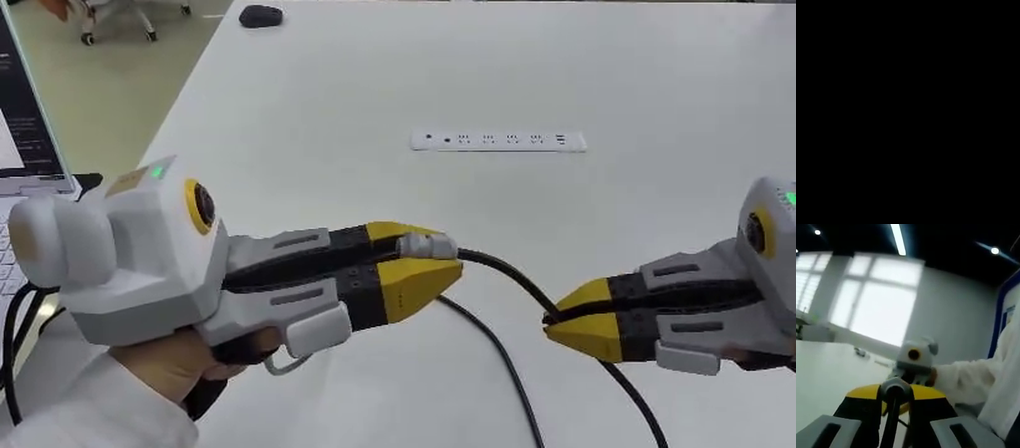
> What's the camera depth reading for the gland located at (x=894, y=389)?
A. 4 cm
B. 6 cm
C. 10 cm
C.
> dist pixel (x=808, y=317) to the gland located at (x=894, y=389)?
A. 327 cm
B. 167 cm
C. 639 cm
A.
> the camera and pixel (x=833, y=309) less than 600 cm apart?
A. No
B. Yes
B.
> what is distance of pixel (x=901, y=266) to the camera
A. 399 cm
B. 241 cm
B.
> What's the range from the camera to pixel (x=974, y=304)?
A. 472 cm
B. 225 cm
B.
